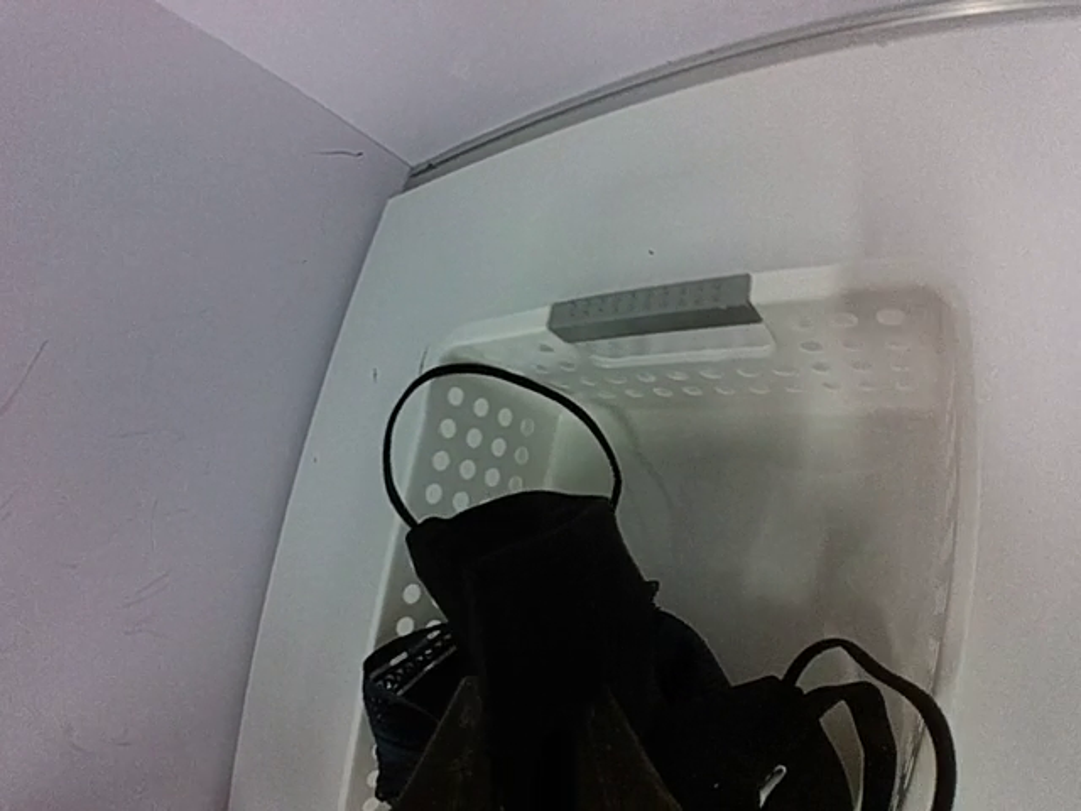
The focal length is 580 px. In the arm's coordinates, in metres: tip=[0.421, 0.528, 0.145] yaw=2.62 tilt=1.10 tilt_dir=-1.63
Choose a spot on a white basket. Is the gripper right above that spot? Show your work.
White basket: pixel (794, 446)
Where the gripper would land: (781, 669)
Offset right in the image ≈ 0.018 m
Offset up in the image ≈ 0.087 m
Image right, in the arm's axes = (cos(yaw), sin(yaw)) = (cos(2.62), sin(2.62)) = (-0.867, 0.498)
Image up, in the arm's axes = (-sin(yaw), cos(yaw)) = (-0.498, -0.867)
Move = offset right × image right + offset up × image up = 0.018 × (-0.867, 0.498) + 0.087 × (-0.498, -0.867) = (-0.059, -0.066) m
Target = tip + move = (0.421, 0.528) + (-0.059, -0.066) = (0.362, 0.462) m
Distance to move = √((-0.059)² + (-0.066)²) = 0.089 m
Lined up (within 0.02 m)? 0.089 ≥ 0.02, so no
